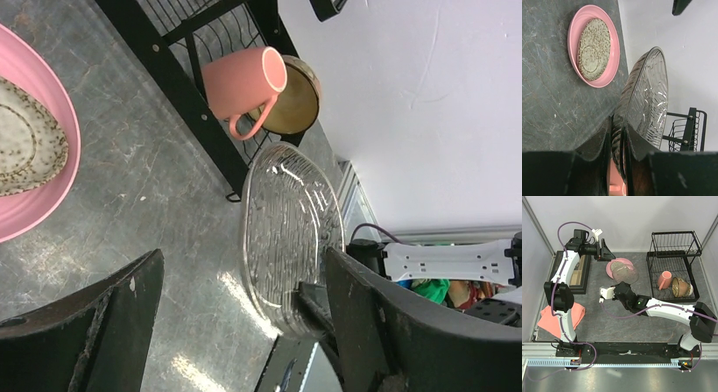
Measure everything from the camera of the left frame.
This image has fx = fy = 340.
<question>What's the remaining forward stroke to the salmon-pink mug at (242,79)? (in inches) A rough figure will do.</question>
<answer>Around 13 inches to go.</answer>
